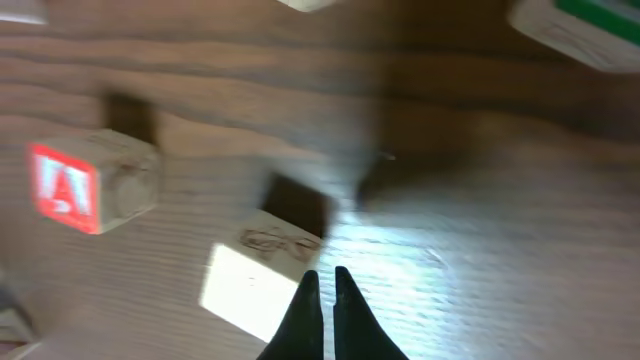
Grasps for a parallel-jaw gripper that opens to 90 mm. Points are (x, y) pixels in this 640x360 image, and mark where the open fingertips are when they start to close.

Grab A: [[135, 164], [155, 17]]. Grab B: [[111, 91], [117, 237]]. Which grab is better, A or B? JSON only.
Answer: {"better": "B", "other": "finger_hits_object"}

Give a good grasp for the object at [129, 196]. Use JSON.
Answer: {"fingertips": [[111, 79], [128, 249]]}

